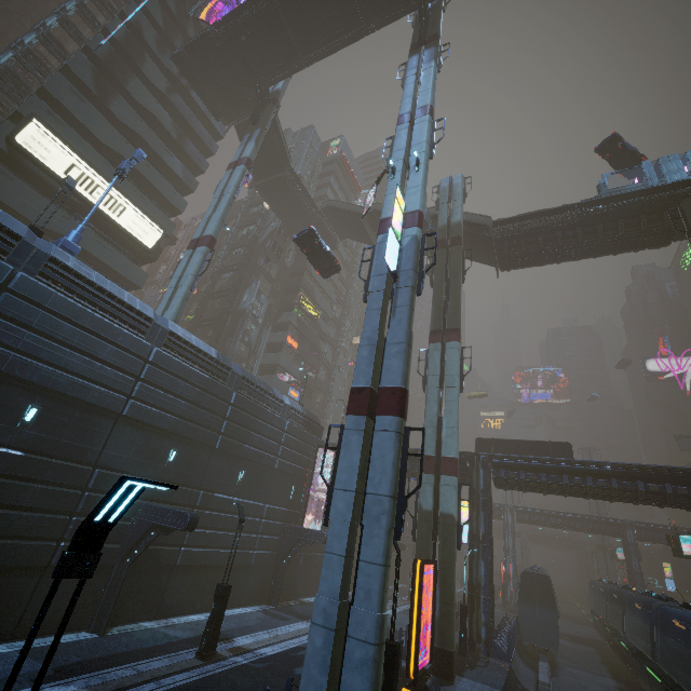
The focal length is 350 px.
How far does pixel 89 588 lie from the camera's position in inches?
571

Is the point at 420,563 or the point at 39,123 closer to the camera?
the point at 420,563

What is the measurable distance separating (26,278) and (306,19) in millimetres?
29769

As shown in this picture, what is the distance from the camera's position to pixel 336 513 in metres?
11.1

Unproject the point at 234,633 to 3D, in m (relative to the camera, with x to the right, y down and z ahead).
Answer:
(-5.48, 14.25, 17.11)

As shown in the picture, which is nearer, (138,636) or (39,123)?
(138,636)

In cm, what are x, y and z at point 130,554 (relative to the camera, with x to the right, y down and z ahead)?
(-951, 923, 1526)

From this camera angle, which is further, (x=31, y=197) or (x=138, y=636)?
(x=31, y=197)

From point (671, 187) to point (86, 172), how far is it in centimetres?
4181

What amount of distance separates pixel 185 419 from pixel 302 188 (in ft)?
102

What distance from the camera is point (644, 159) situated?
27641mm

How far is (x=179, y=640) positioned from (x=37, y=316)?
48.6 feet

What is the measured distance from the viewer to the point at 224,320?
38.2 m

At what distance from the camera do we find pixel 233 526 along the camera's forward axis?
21.3 meters

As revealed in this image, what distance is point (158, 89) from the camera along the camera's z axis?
105 ft

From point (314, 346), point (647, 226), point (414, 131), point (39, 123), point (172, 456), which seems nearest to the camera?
point (172, 456)

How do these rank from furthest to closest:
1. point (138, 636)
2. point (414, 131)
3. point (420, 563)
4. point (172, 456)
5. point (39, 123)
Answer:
point (39, 123) > point (414, 131) > point (172, 456) > point (138, 636) > point (420, 563)

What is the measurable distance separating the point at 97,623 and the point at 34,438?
8.13 metres

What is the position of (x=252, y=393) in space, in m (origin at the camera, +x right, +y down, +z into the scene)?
(-6.53, 3.36, 24.14)

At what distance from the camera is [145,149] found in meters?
31.2

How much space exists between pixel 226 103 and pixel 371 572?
42.3 meters

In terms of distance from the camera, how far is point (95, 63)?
27.8m

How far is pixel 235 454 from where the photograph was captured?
21.9 metres
